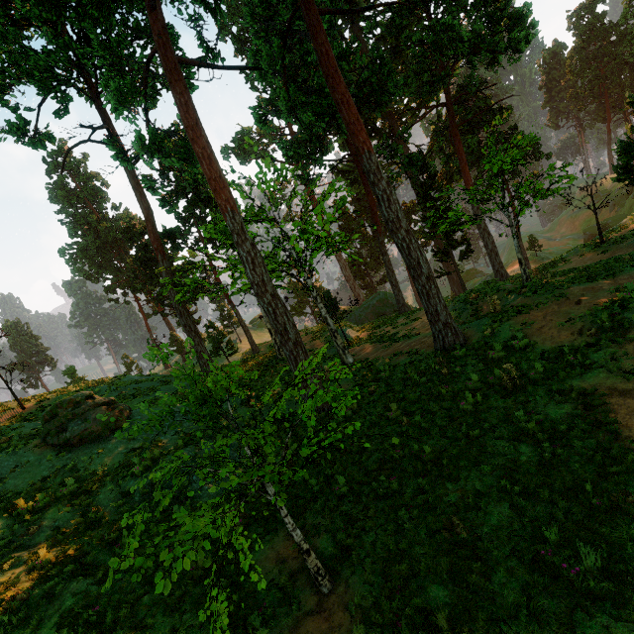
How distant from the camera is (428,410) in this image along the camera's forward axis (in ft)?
33.8

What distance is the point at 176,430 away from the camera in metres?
13.8

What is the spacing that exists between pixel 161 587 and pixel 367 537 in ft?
15.5

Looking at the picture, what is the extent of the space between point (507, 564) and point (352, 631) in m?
2.84

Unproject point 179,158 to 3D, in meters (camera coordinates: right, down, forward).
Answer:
(-6.87, -7.92, 15.88)

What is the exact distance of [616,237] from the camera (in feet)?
83.6

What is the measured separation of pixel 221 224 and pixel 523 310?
15.0m

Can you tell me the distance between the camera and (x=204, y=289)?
110 feet

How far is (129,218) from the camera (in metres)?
52.9

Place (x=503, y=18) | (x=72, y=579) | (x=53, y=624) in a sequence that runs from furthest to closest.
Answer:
(x=503, y=18)
(x=72, y=579)
(x=53, y=624)

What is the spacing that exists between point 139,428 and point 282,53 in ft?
54.7

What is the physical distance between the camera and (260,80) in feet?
54.7

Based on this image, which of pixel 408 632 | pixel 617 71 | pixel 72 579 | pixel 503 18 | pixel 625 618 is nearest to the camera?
pixel 625 618

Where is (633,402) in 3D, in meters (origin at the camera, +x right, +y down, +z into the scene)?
(7.08, 1.92, 7.09)

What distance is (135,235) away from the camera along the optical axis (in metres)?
40.3

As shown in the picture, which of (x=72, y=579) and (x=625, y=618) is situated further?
(x=72, y=579)

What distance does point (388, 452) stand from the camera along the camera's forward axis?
9047 mm

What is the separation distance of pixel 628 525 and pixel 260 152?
59375 mm

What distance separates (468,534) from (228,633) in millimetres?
4555

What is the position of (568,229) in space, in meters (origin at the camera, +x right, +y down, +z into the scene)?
(50.58, -17.66, 63.84)

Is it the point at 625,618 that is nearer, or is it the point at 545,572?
the point at 625,618

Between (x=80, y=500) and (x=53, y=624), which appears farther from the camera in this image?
(x=80, y=500)

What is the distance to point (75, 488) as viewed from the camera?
1048 cm
